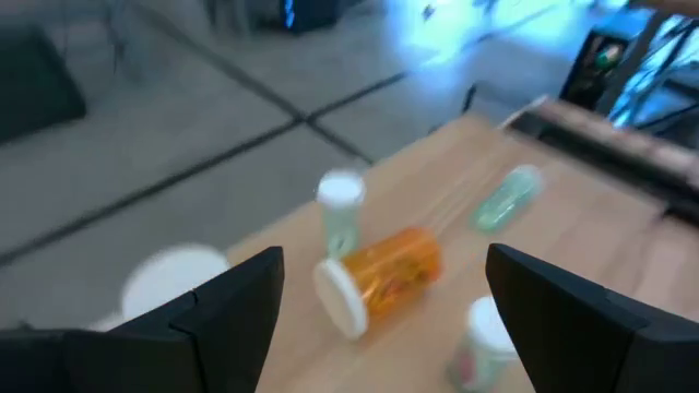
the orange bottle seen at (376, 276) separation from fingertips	8.9 centimetres
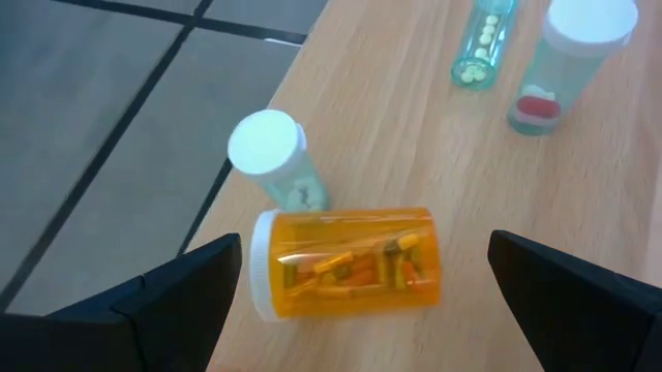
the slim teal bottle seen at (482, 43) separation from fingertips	13.9 centimetres
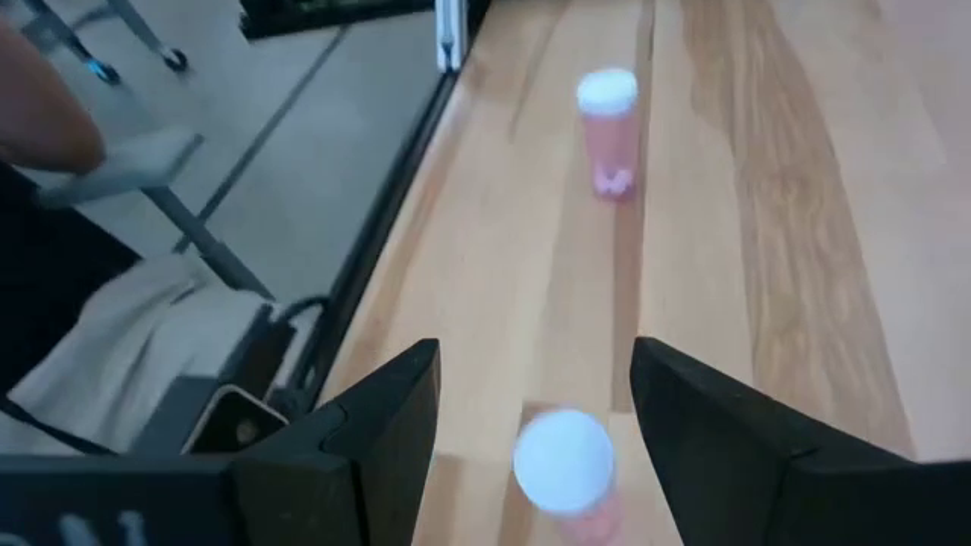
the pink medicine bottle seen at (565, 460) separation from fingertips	3.7 centimetres
